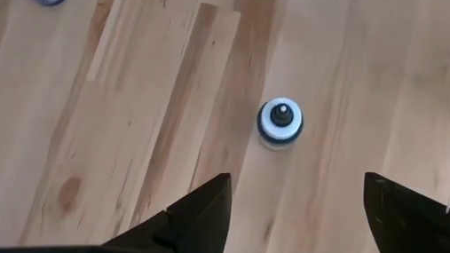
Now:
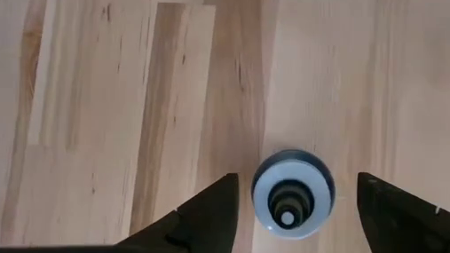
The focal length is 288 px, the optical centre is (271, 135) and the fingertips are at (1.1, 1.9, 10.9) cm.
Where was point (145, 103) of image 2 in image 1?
[180, 67]
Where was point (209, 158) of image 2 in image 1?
[219, 113]
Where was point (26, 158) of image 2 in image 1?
[82, 89]
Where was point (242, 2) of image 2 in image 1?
[259, 14]
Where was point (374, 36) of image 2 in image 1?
[341, 54]
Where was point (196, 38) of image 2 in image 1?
[224, 31]
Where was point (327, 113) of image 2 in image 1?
[304, 97]
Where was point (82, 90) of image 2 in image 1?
[135, 49]
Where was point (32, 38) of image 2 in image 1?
[103, 7]
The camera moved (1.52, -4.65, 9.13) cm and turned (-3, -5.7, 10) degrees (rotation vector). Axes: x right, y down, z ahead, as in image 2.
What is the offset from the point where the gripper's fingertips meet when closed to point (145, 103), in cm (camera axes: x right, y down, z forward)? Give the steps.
In image 1: (180, 67)
Lens distortion: small
With the camera's turn undone = (180, 67) rotated by (3, 5.7, -10) degrees = (198, 67)
Disparity in x = 198 − 145 = 53 px
Pixels from centre = 198 − 271 = -73 px
Depth = (focal length × move right − pixels from centre × move ahead) ÷ disparity = (288 × 1.52 − (-73) × 9.13) ÷ 53 = (437.76 − (-666.49)) ÷ 53 = 1104.25 ÷ 53 = 20.8 cm
Right of the camera = (x − centre x) × depth ÷ focal length = (145 − 271) × 20.8 ÷ 288 = -9.1 cm
Down from the camera = (y − centre y) × depth ÷ focal length = (103 − 135) × 20.8 ÷ 288 = -2.3 cm
From the fingertips = (right, down, depth) − fingertips = (-9.1, -2.3, 20.8) − (1.1, 1.9, 10.9) = (-10.2, -4.2, 9.9) cm
Between the fingers? no
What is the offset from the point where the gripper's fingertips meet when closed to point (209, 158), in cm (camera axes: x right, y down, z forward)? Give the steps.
In image 1: (219, 113)
Lens distortion: small
With the camera's turn undone = (219, 113) rotated by (3, 5.7, -10) degrees = (244, 105)
Disparity in y = 105 − 158 = -53 px
Pixels from centre = 105 − 135 = -30 px
Depth = (focal length × move down − pixels from centre × move ahead) ÷ disparity = (288 × (-4.65) − (-30) × 9.13) ÷ (-53) = (-1339.2 − (-273.9)) ÷ (-53) = -1065.3 ÷ (-53) = 20.1 cm
Right of the camera = (x − centre x) × depth ÷ focal length = (209 − 271) × 20.1 ÷ 288 = -4.3 cm
Down from the camera = (y − centre y) × depth ÷ focal length = (158 − 135) × 20.1 ÷ 288 = 1.6 cm
From the fingertips = (right, down, depth) − fingertips = (-4.3, 1.6, 20.1) − (1.1, 1.9, 10.9) = (-5.4, -0.3, 9.2) cm
Between the fingers? no
